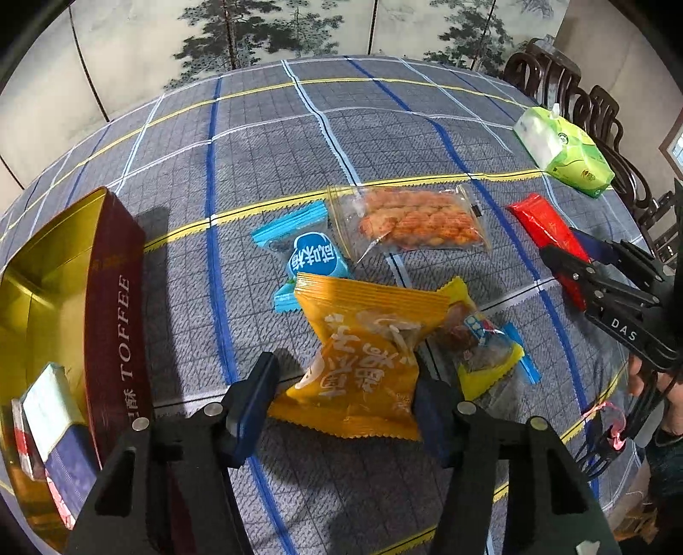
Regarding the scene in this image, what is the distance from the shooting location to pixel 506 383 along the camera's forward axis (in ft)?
0.345

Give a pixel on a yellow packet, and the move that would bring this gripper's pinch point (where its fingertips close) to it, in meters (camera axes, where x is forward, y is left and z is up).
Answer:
(483, 346), offset (-0.021, -0.067, 0.008)

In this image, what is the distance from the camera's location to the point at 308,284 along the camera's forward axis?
4.18 inches

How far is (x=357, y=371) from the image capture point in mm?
94

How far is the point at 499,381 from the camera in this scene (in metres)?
0.106

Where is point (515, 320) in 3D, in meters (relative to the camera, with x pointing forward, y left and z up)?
(0.140, -0.111, -0.019)

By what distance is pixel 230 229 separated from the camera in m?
0.152

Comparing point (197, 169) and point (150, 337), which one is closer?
point (150, 337)

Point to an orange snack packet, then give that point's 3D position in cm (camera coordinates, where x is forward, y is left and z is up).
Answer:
(363, 354), at (9.2, -0.8, -2.3)

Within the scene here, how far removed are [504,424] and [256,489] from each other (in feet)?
0.367

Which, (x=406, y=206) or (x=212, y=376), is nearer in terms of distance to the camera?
(x=212, y=376)

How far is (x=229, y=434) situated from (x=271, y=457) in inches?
2.07

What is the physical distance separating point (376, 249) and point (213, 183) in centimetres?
13.1

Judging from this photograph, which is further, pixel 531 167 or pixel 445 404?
pixel 531 167

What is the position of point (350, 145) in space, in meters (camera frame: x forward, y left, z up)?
(0.194, -0.008, 0.120)

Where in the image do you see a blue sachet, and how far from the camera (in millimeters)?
(316, 258), 122 millimeters

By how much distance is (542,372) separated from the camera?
0.126 meters

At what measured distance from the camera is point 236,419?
0.069 metres

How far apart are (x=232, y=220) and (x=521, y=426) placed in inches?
7.19

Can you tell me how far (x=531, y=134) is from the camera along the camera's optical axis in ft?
0.705
